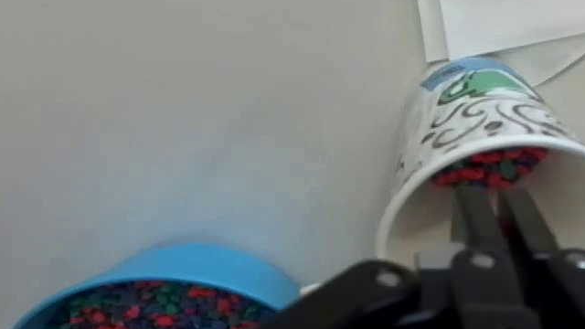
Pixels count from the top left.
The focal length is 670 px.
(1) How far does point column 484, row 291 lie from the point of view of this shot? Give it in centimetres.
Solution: 11.3 cm.
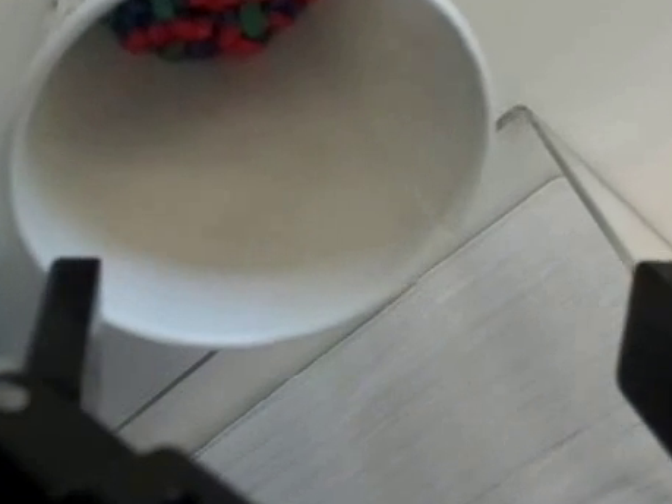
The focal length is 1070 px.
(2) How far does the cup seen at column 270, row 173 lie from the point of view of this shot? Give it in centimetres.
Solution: 28.9 cm.
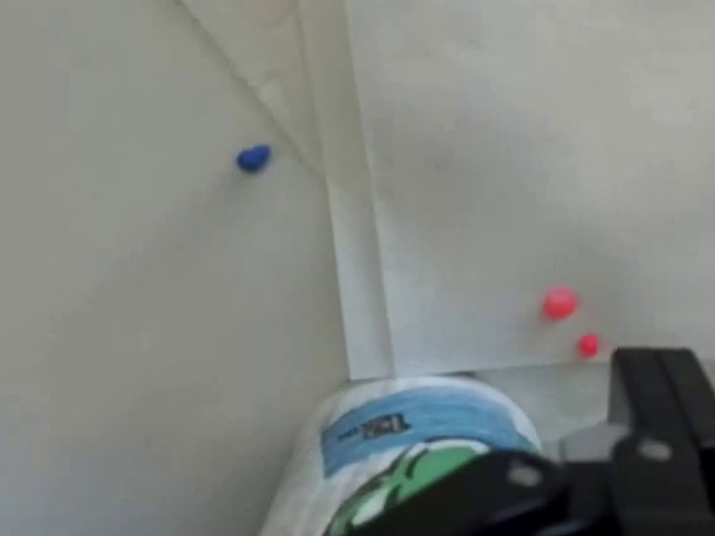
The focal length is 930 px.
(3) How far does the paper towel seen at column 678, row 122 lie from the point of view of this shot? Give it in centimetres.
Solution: 17.6 cm.
